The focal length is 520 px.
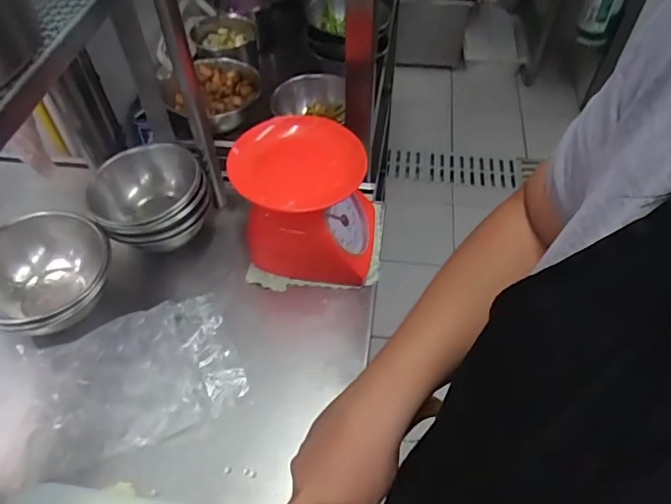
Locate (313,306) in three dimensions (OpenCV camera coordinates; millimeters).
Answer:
(-31, 74, 705)

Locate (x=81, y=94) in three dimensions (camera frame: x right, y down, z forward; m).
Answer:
(-0.822, -0.507, 1.667)

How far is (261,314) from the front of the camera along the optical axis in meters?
0.697

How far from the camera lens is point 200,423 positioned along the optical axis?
1.959 feet

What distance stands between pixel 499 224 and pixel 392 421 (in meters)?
0.184

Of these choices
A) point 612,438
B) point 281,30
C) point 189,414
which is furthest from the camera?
point 281,30

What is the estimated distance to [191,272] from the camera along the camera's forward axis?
2.619ft

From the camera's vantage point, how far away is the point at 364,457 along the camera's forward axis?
394 mm

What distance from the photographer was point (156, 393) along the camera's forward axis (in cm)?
61.9

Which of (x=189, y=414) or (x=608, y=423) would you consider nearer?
(x=608, y=423)

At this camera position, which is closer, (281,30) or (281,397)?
(281,397)

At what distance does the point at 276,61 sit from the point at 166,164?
0.546m

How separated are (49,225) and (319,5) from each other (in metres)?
0.663

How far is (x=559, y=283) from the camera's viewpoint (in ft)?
0.855

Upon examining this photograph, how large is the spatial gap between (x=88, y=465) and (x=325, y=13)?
2.991 feet

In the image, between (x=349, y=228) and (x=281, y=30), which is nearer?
(x=349, y=228)

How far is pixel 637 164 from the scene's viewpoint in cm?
24.3

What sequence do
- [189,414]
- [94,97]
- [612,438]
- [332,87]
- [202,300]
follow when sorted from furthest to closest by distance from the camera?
[94,97] → [332,87] → [202,300] → [189,414] → [612,438]

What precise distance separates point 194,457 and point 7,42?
1.462 ft

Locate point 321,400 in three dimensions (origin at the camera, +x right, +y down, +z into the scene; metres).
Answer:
(-0.017, 0.180, 0.623)

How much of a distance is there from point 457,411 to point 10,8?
1.253 ft

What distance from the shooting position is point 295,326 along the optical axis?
2.242 feet

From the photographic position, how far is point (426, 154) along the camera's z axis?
2.536 metres
